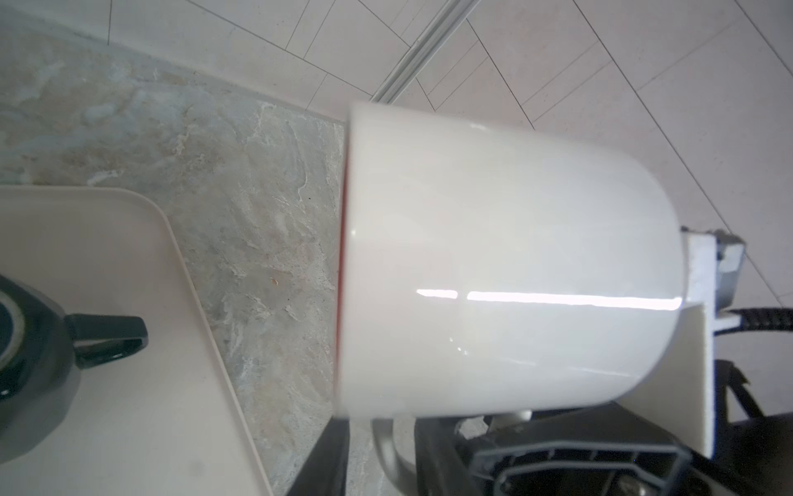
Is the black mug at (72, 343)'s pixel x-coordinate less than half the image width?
yes
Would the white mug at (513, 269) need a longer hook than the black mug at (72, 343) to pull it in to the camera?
no
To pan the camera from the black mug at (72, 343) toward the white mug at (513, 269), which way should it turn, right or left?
right
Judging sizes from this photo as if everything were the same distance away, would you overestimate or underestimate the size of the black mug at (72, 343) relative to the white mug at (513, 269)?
underestimate
